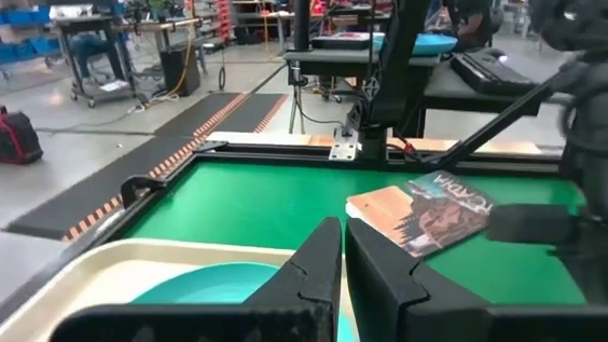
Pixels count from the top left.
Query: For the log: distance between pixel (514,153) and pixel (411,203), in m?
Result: 0.287
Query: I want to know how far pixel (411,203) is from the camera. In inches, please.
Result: 22.2
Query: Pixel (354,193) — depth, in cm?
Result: 61.5
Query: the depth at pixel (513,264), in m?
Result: 0.443
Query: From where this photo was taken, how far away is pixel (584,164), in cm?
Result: 24.9
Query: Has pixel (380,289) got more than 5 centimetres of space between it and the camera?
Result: yep
